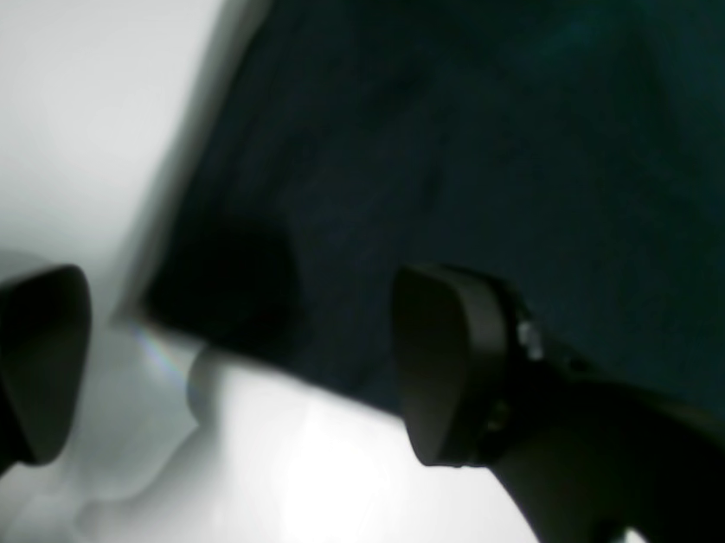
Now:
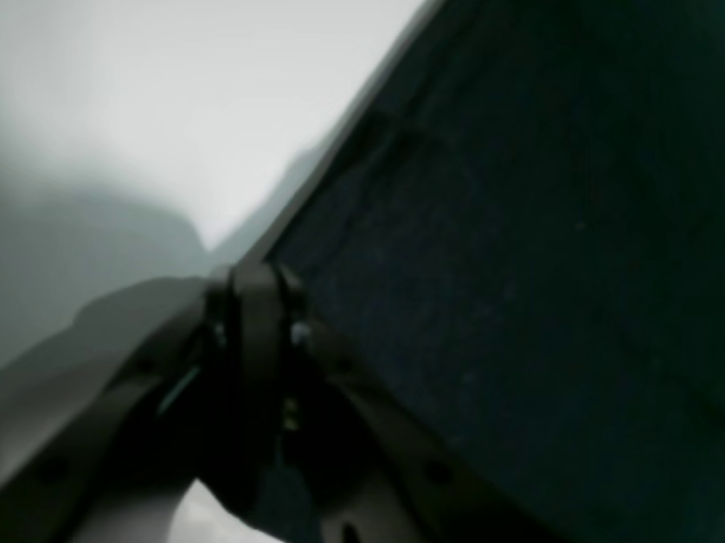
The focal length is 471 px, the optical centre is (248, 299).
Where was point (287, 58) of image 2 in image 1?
out of view
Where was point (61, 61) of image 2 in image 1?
out of view
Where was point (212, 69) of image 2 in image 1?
out of view
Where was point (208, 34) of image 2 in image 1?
out of view
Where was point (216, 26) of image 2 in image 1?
out of view
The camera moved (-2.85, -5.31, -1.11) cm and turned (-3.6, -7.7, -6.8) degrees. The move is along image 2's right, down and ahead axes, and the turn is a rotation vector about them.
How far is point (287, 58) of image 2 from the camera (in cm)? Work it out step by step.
In image 1: out of view, so can't triangulate
Estimated depth ≈ 14.2 cm
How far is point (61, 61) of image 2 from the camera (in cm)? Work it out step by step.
In image 1: out of view, so can't triangulate
Estimated depth ≈ 13.1 cm
